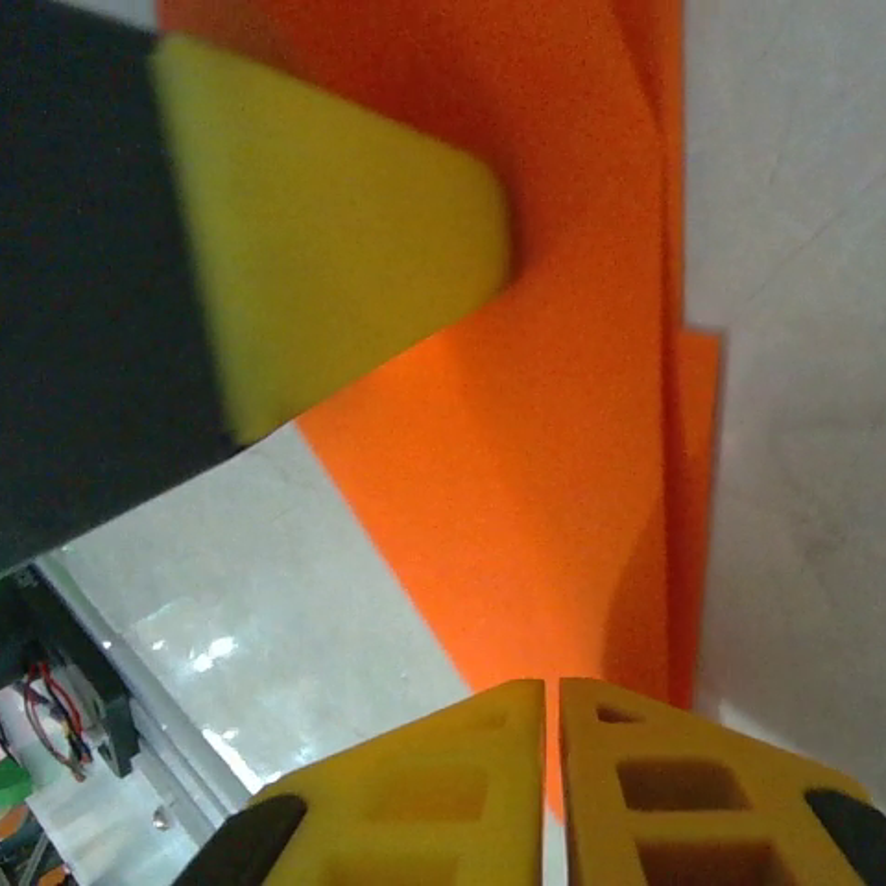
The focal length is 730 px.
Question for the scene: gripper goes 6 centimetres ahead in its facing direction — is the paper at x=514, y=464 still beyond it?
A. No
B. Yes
A

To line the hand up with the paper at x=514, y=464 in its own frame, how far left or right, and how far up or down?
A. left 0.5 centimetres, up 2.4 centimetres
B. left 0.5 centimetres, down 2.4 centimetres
A

